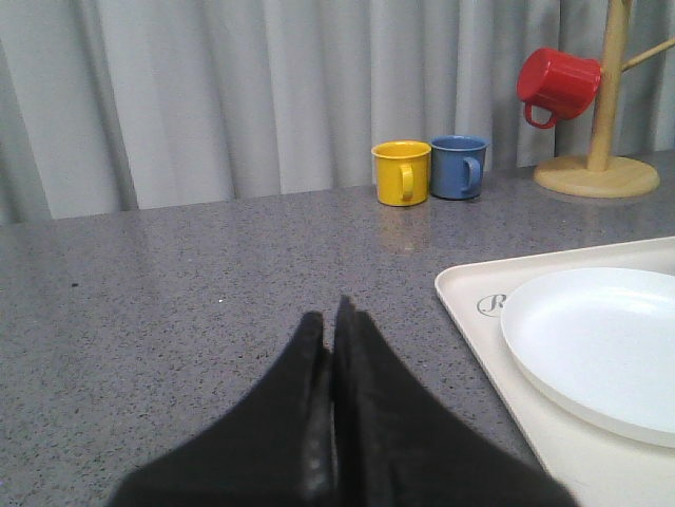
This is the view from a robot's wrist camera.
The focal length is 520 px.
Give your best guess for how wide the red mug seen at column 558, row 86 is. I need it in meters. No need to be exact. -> approximately 0.10 meters
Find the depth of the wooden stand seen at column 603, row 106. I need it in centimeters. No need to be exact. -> approximately 66 centimeters
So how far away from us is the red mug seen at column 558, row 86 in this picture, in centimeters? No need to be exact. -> approximately 61 centimeters
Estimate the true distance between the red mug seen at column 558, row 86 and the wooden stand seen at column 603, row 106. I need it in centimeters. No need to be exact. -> approximately 9 centimeters
